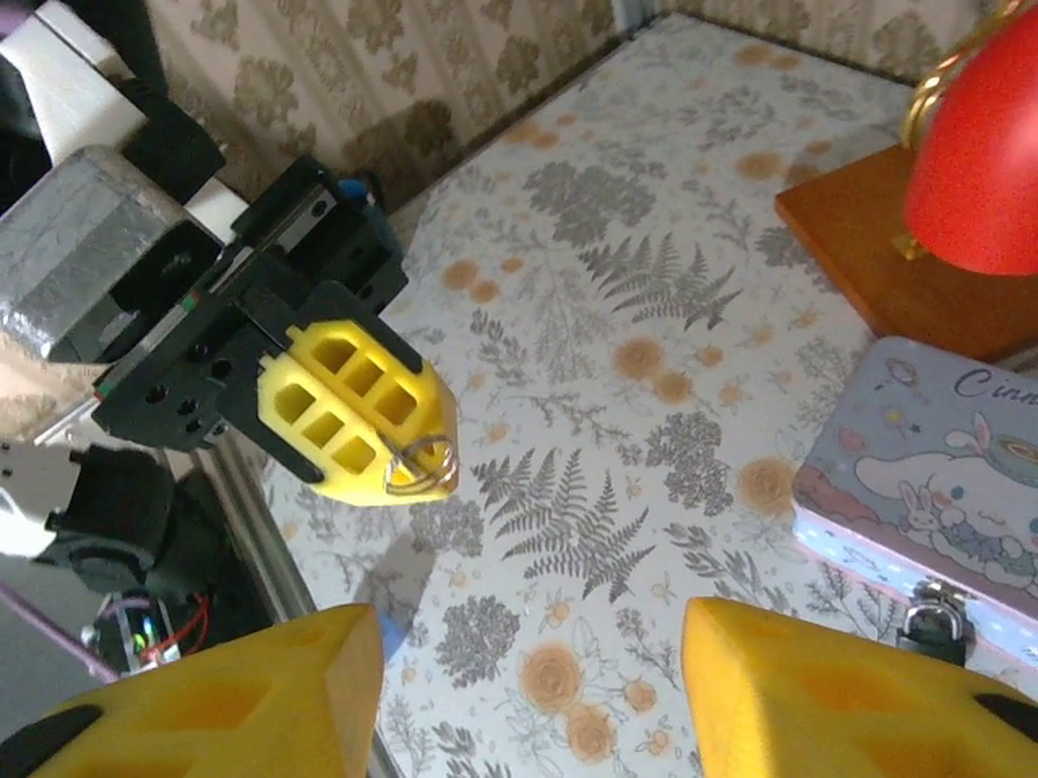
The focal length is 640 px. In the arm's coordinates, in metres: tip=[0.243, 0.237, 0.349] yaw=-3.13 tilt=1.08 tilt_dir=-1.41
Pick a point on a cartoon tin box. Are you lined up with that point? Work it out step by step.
Cartoon tin box: at (917, 482)
Going straight down, the gripper lands: below the picture
Gap right in the picture ≈ 0.142 m
Gap up in the picture ≈ 0.125 m
Picture right, in the arm's axes = (cos(yaw), sin(yaw)) = (cos(-3.13), sin(-3.13)) = (-1.000, -0.012)
Picture up, in the arm's axes = (-sin(yaw), cos(yaw)) = (0.012, -1.000)
Move = gap right × picture right + gap up × picture up = 0.142 × (-1.000, -0.012) + 0.125 × (0.012, -1.000) = (-0.140, -0.127) m
Goal = tip + move = (0.243, 0.237) + (-0.140, -0.127) = (0.103, 0.110) m
Length of the move = √((-0.140)² + (-0.127)²) = 0.189 m
Lined up (within 0.02 m)? 0.189 ≥ 0.02, so no
